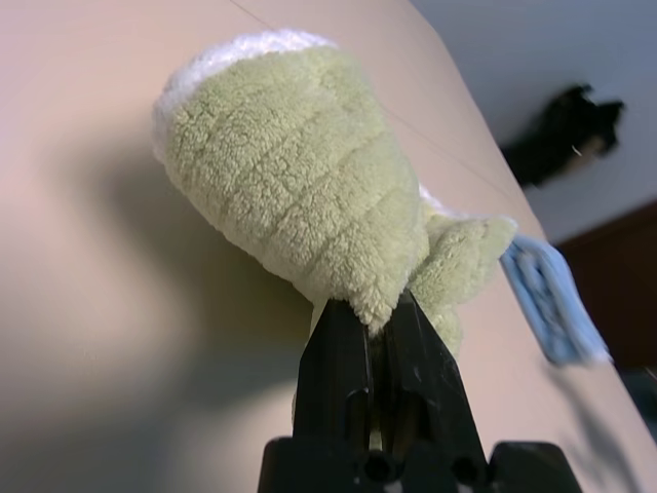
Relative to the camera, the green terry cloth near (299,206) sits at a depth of 9.9 cm.
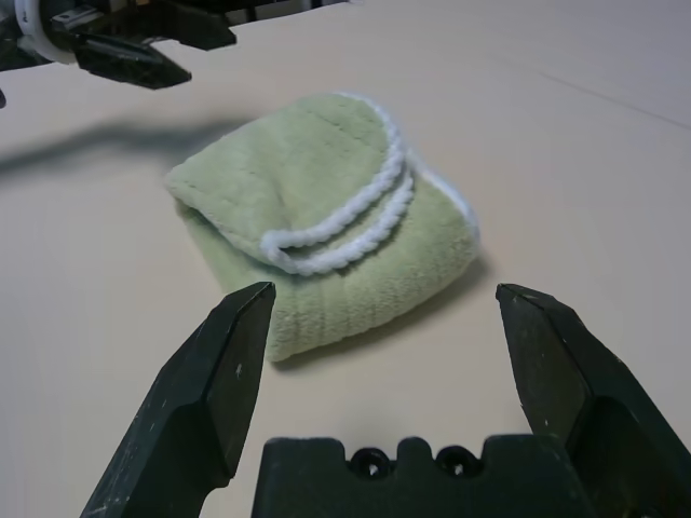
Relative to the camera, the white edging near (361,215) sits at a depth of 19.3 cm.
